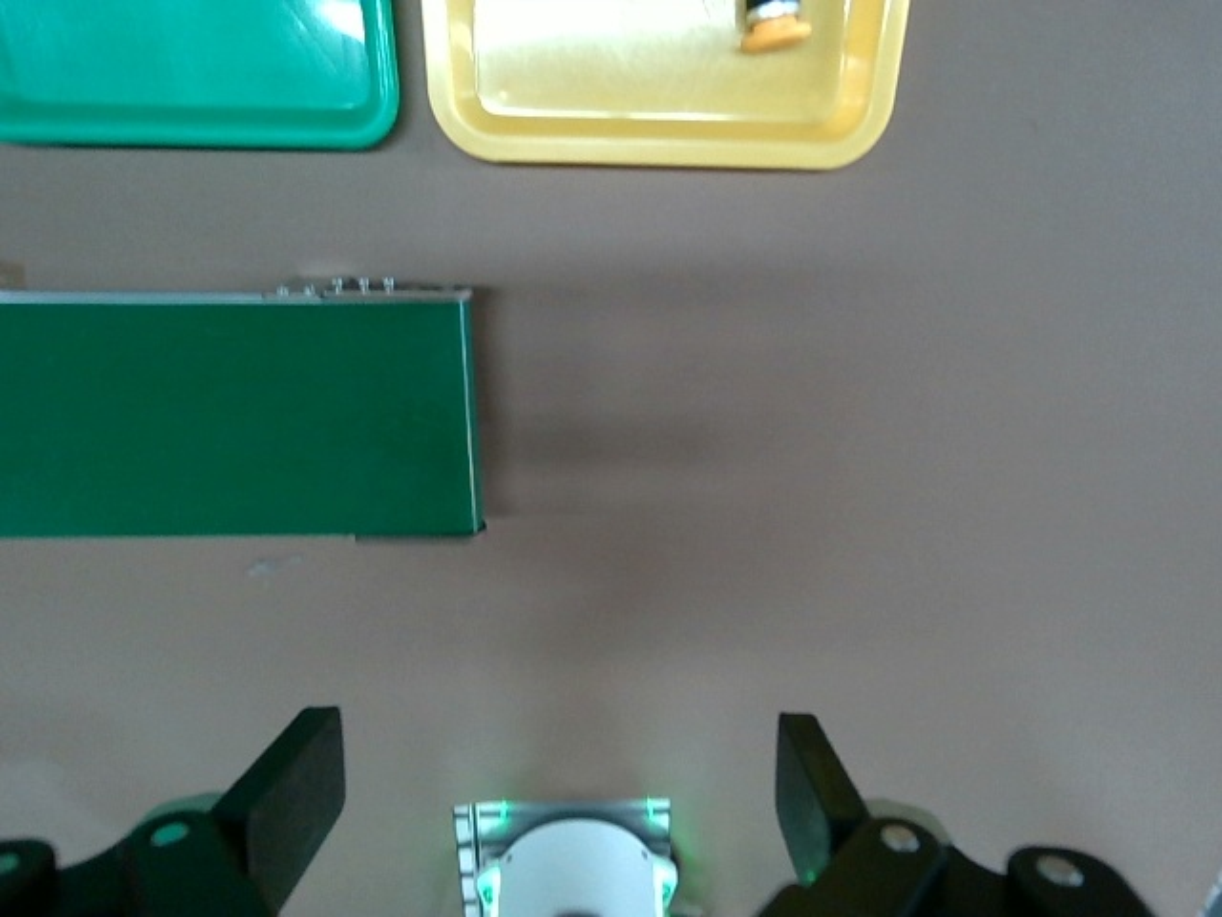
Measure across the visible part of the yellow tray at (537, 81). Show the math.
Real size ≈ 26.4 cm
Edge pixels: (428, 85), (894, 85)
Apparent size = 894 − 428 = 466 px
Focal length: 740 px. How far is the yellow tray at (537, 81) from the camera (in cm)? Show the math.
Distance = focal length × real size ÷ apparent size = 740 × 26.4 ÷ 466 = 41.9 cm
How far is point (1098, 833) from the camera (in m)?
0.718
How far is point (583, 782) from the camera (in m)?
0.663
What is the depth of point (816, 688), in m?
0.630
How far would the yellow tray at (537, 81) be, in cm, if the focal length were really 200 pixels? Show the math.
Distance = focal length × real size ÷ apparent size = 200 × 26.4 ÷ 466 = 11.3 cm
